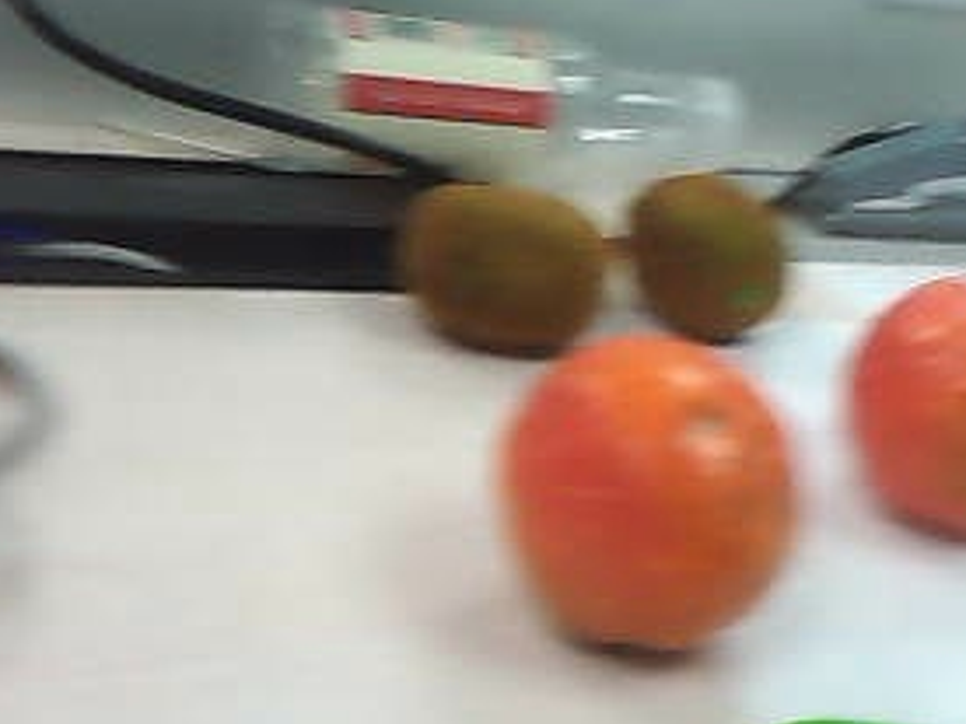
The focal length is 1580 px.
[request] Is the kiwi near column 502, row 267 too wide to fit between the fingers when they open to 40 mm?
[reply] yes
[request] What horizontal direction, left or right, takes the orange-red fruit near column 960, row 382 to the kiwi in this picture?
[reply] left
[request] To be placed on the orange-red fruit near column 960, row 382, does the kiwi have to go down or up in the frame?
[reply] down
